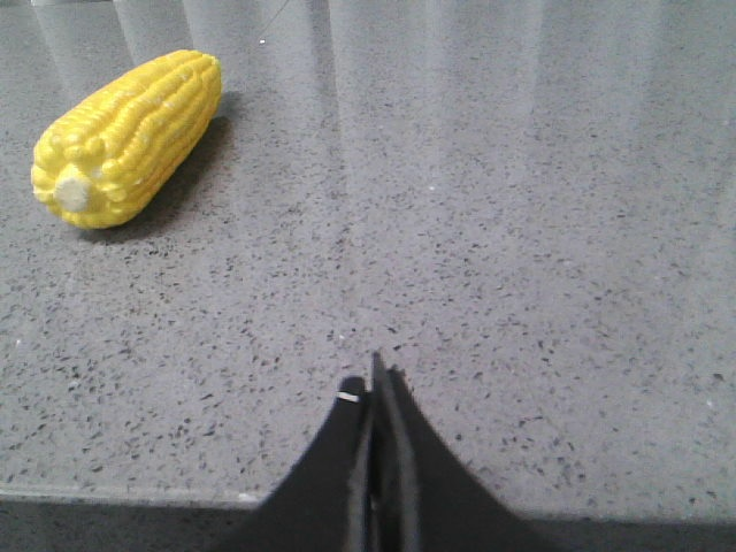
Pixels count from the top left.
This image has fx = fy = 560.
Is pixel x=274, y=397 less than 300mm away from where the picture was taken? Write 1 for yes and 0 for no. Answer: 1
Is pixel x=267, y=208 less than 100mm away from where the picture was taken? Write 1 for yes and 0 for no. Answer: 0
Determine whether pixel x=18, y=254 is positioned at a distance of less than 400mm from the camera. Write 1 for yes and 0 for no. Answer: 1
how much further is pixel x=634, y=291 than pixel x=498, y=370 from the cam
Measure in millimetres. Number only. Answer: 27
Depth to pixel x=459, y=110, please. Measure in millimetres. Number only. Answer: 348
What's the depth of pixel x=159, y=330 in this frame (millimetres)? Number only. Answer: 202
